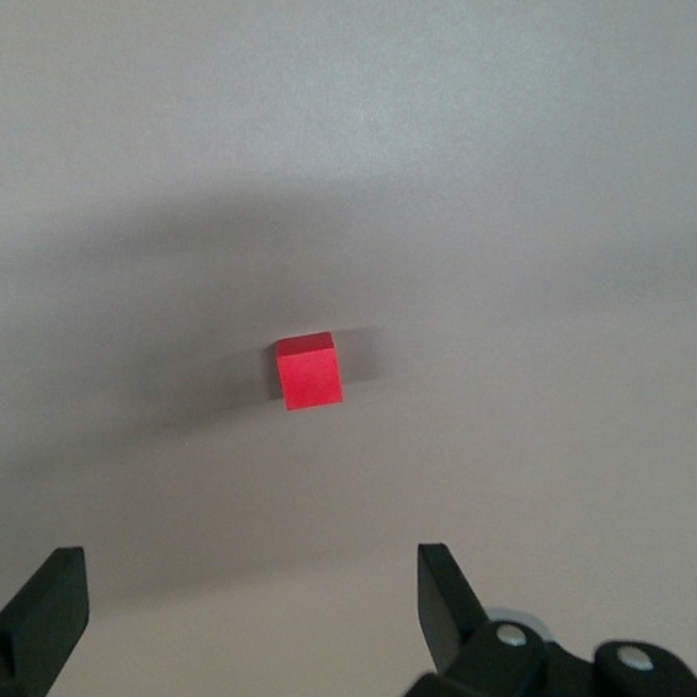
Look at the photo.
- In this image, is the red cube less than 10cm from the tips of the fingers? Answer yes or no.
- No
